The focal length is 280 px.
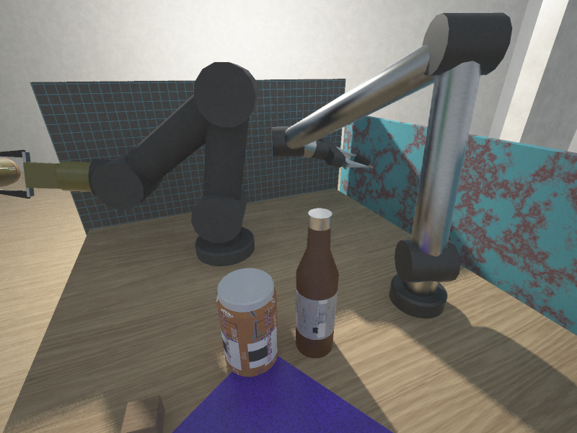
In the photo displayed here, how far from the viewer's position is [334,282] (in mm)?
380

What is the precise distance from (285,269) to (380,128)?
52.5 cm

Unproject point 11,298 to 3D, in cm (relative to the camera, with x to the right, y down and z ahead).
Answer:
(-140.4, 41.6, 144.1)

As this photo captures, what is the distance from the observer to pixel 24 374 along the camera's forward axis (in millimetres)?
1069

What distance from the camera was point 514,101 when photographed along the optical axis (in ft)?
3.97

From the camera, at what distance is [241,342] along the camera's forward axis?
0.37 meters

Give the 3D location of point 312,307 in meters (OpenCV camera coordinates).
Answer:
(0.033, 0.125, 0.389)

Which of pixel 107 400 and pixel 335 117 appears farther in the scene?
pixel 335 117

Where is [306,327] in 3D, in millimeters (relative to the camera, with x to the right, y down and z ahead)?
(27, 161, 410)

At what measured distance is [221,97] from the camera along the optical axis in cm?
49.8

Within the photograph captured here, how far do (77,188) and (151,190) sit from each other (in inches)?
5.81

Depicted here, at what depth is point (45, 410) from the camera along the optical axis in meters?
0.37

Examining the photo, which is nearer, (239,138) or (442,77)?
(442,77)

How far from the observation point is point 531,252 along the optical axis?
0.54 m

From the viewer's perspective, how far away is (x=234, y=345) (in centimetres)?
37.7

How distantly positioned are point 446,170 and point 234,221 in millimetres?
405

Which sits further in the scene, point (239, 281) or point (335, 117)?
point (335, 117)

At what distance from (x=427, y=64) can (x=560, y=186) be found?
318 mm

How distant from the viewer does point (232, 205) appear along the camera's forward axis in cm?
58.9

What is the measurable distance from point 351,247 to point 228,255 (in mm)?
305

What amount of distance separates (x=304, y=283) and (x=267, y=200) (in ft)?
2.09
